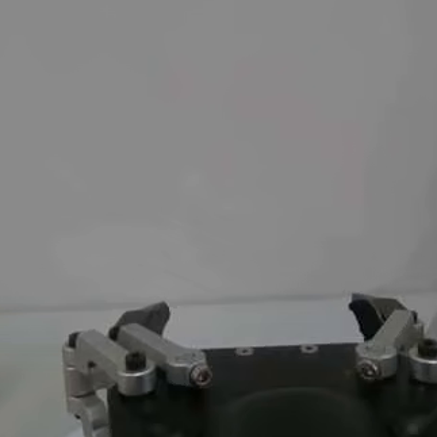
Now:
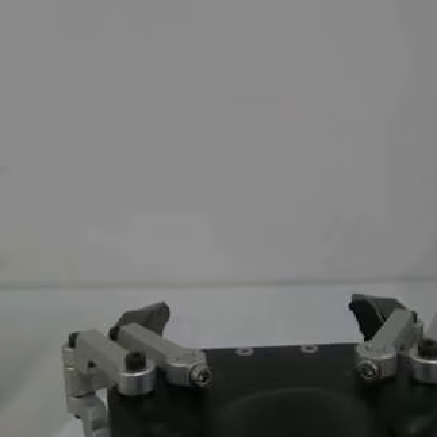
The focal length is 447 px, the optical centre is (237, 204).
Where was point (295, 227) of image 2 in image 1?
[271, 242]
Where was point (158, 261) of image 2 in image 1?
[134, 279]
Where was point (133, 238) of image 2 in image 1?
[107, 256]
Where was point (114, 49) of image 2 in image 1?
[84, 65]
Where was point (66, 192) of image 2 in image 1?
[38, 210]
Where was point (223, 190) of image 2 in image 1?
[199, 205]
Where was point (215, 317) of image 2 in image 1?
[190, 336]
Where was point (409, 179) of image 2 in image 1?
[384, 192]
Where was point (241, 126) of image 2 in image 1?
[215, 141]
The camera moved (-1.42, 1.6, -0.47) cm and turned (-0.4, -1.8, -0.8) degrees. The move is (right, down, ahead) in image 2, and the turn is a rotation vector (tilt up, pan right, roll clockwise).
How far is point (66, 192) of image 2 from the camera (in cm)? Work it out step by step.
Match in image 1: (38, 210)
Lens distortion: small
Corrected for the turn = (38, 210) rotated by (0.4, 1.8, 0.8) degrees = (55, 204)
Shift in y = 204 - 192 = 12 px
Pixels from centre = 204 - 204 = 0 px
Depth = (focal length * move down - pixels from centre * move ahead) / shift = (447 * 1.6 - 0 * (-0.47)) / 12 = (715.2 - 0) / 12 = 715.2 / 12 = 59.6 cm
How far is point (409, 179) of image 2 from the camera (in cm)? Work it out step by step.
Match in image 1: (384, 192)
Lens distortion: small
Corrected for the turn = (384, 192) rotated by (0.4, 1.8, 0.8) degrees = (400, 191)
Shift in y = 191 - 179 = 12 px
Pixels from centre = 191 - 204 = -13 px
Depth = (focal length * move down - pixels from centre * move ahead) / shift = (447 * 1.6 - (-13) * (-0.47)) / 12 = (715.2 - 6.11) / 12 = 709.09 / 12 = 59.1 cm
